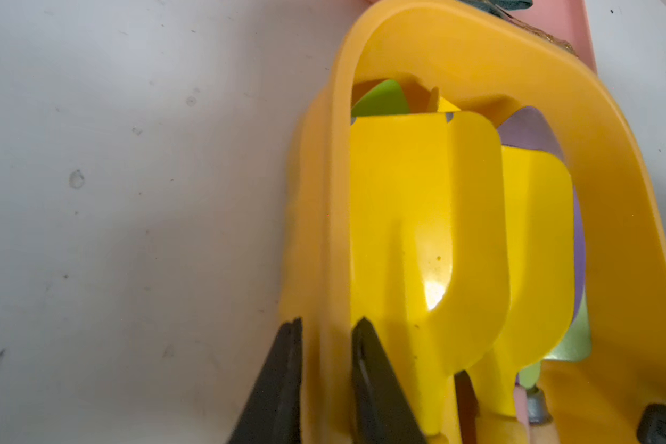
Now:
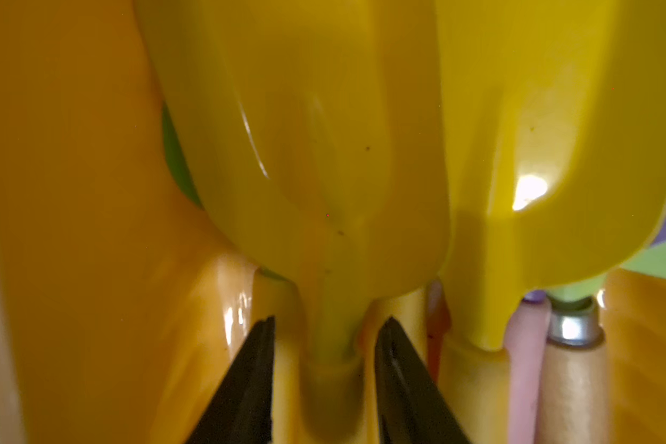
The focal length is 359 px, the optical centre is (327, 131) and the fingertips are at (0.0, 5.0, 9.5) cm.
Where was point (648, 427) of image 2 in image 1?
out of view
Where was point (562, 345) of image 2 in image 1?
[532, 423]
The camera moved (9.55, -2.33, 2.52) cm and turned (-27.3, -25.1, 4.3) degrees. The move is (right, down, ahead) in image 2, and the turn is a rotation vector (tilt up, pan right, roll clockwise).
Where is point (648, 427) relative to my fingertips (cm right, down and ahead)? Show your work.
Same point in image 1: out of view, so can't triangulate
Depth ≈ 11.8 cm
Right of the camera ≈ 10.6 cm
Down from the camera ≈ 9.2 cm
Offset = (right, down, depth) - fingertips = (10.6, 9.2, 11.8) - (0.0, 5.0, 9.5) = (10.6, 4.2, 2.3) cm
Between the fingers? no
